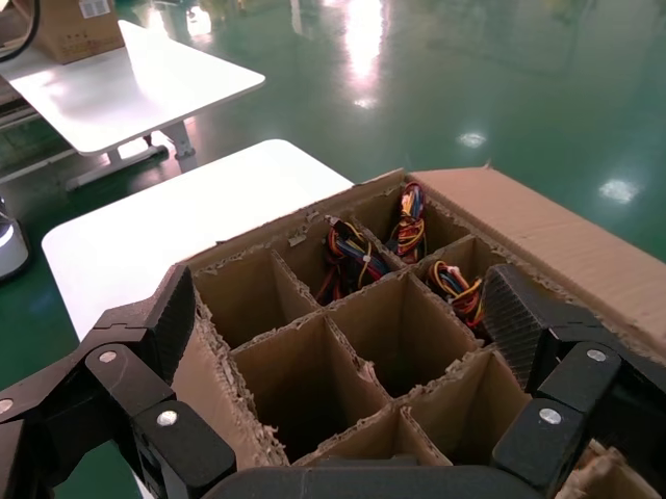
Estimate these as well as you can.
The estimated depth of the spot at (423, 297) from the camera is 370 millimeters.
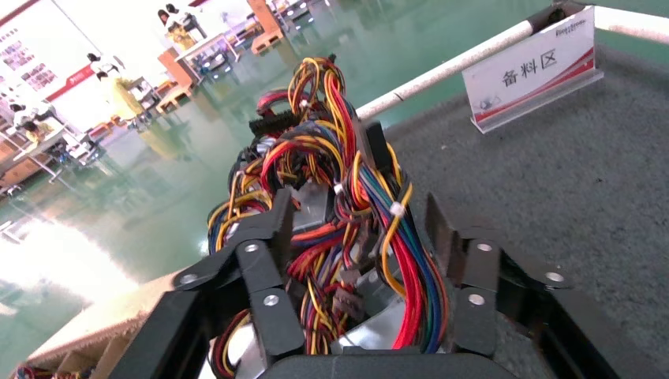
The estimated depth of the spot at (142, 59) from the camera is 6574 millimeters.
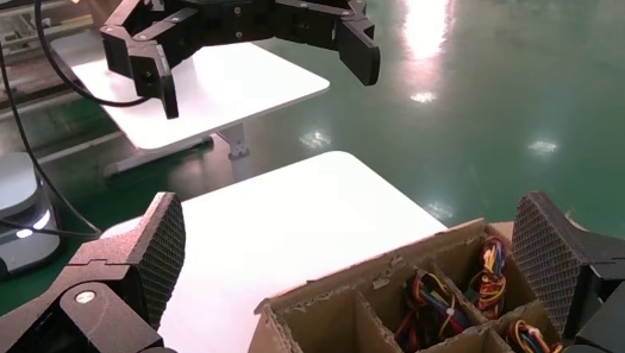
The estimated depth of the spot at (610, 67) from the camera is 3093 millimeters.
